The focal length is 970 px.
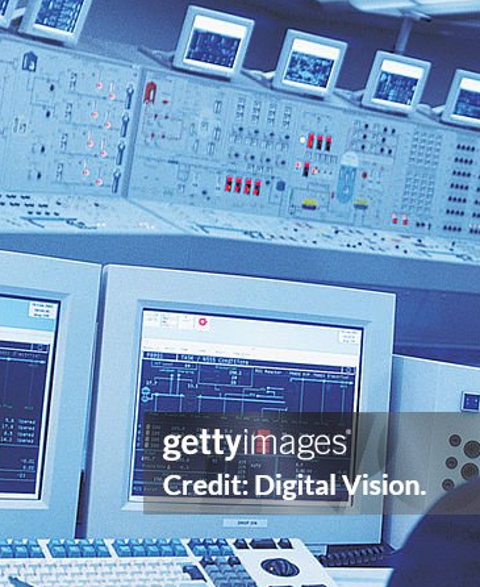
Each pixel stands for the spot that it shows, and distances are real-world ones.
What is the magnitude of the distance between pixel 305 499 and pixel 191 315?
15.9 inches

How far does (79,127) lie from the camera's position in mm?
4993

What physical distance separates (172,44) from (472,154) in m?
2.22

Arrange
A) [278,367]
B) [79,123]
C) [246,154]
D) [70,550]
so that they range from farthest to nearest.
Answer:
[246,154] → [79,123] → [278,367] → [70,550]

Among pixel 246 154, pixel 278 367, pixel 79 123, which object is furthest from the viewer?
pixel 246 154

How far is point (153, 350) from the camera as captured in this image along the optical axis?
1583 millimetres

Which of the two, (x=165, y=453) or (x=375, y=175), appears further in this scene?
(x=375, y=175)

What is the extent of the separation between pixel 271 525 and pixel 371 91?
5067 mm

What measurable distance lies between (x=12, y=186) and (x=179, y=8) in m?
2.58

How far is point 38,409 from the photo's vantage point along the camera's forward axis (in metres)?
1.50

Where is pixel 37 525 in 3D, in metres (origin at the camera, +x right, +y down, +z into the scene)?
(-0.32, 0.36, 1.50)

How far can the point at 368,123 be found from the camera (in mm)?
6389

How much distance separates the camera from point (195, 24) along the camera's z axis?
541 centimetres

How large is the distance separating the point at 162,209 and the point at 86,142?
2.06 feet

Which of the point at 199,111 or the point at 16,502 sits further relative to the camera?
the point at 199,111

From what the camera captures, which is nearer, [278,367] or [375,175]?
[278,367]

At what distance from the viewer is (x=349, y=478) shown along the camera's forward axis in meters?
1.80

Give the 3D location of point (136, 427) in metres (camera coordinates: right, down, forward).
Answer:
(-0.17, 0.21, 1.57)

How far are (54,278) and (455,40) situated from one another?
7.39 meters

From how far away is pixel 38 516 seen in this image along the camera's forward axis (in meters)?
1.50

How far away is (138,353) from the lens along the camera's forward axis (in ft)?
5.14

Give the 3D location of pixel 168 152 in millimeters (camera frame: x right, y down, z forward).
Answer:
(-410, -815, 5517)

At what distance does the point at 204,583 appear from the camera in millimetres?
1436
